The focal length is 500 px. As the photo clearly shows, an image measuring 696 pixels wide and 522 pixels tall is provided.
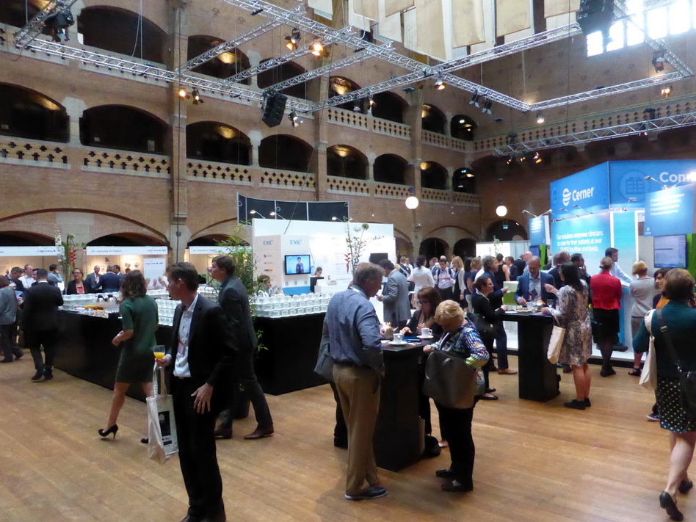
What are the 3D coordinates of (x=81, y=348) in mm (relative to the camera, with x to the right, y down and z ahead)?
(-3522, 1156, 6571)

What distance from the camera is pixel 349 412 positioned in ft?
9.96

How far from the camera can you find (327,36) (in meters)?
10.7

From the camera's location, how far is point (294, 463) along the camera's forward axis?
3.66m

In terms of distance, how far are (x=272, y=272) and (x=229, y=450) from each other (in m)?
7.33

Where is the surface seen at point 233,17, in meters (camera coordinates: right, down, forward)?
(-3.40, -7.26, 14.83)

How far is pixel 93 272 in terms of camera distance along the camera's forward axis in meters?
11.1

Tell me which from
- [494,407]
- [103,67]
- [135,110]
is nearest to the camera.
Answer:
[494,407]

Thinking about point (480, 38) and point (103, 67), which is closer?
point (480, 38)

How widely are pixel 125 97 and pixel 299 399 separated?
36.3ft

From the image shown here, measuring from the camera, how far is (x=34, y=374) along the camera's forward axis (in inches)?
271

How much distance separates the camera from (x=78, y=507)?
3.07 m

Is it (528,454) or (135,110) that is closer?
(528,454)

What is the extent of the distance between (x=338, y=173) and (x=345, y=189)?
3352 mm

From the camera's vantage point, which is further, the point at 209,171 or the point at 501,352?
the point at 209,171

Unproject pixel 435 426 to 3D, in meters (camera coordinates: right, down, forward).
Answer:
(0.78, 1.49, 4.49)

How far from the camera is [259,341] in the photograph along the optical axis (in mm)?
5435

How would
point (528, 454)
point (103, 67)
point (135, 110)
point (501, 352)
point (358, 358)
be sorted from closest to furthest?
point (358, 358), point (528, 454), point (501, 352), point (103, 67), point (135, 110)

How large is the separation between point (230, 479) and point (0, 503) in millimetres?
1432

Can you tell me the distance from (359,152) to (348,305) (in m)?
16.3

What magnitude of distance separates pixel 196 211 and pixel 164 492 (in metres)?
11.8

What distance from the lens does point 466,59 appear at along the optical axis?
11985 millimetres

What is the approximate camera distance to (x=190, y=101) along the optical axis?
13959mm
